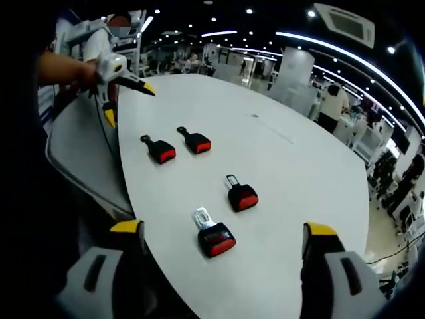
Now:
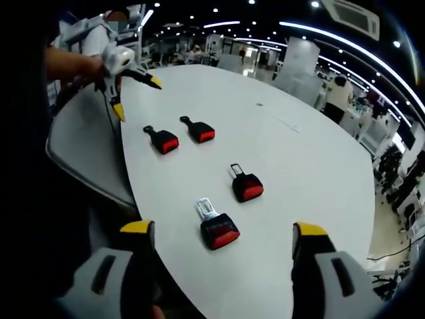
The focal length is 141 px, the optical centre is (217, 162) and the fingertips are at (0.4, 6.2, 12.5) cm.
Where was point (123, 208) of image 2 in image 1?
[119, 215]
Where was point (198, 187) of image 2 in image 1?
[195, 197]
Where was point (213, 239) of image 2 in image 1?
[210, 247]
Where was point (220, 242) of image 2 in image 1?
[217, 250]
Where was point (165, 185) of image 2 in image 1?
[162, 194]
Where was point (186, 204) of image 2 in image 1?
[184, 213]
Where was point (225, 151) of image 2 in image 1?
[221, 162]
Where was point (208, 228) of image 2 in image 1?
[205, 236]
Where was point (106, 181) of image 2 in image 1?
[104, 187]
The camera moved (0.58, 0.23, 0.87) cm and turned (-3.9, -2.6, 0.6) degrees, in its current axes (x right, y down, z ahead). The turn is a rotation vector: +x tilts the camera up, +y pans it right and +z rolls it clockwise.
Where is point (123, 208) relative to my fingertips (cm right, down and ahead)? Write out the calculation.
In image 1: (119, 215)
Lens distortion: too large to triangulate
Depth ~ 21.0 cm
Right of the camera ~ -17.6 cm
Down from the camera ~ 8.6 cm
From the fingertips = (right, down, depth) - fingertips = (-17.6, 8.6, 21.0) - (0.4, 6.2, 12.5) = (-18.0, 2.4, 8.5) cm
Is that point where the fingertips would close? no
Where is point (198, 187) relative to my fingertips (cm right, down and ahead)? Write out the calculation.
In image 1: (195, 197)
Lens distortion: small
Corrected for the turn = (195, 197) rotated by (3.9, 2.6, -0.6) degrees = (202, 187)
Parallax in x = 202 - 198 = 4 px, too small to triangulate
Depth ~ 27.0 cm
Right of the camera = (x - centre x) * depth / focal length = (198 - 217) * 27.0 / 141 = -3.6 cm
Down from the camera = (y - centre y) * depth / focal length = (187 - 162) * 27.0 / 141 = 4.8 cm
From the fingertips = (right, down, depth) - fingertips = (-3.6, 4.8, 27.0) - (0.4, 6.2, 12.5) = (-4.0, -1.4, 14.5) cm
Is that point where the fingertips would close? no
